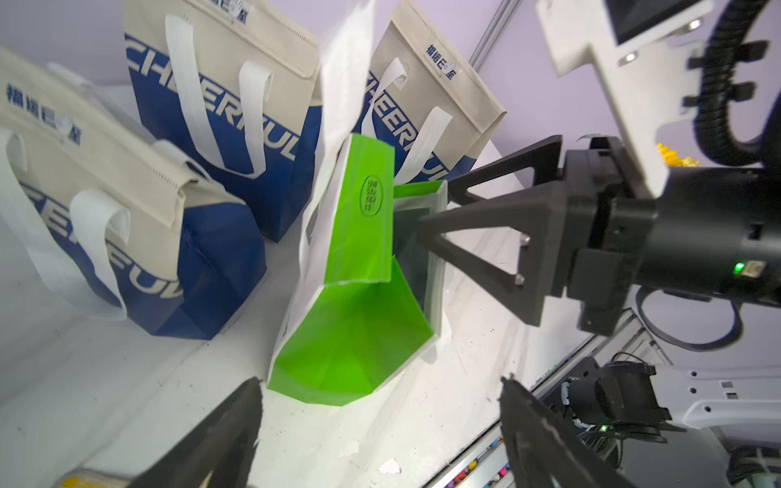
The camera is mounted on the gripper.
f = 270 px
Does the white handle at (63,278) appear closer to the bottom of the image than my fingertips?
Nope.
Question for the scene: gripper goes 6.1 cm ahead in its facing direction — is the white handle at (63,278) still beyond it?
Yep.
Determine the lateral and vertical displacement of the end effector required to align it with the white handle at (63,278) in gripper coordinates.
10.7 in left; 1.7 in down.
